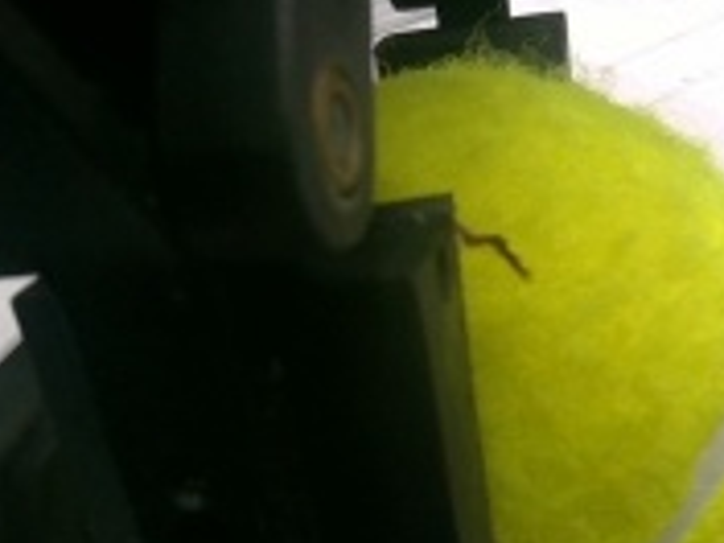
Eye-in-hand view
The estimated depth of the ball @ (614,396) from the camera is 51 millimetres.
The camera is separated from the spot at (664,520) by 54 millimetres.
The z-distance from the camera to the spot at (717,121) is 306 millimetres.
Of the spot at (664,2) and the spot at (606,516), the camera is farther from the spot at (664,2).
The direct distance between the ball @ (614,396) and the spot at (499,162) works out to 16 millimetres.
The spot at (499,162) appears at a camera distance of 55 millimetres.
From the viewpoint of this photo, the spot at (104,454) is 42 millimetres away.
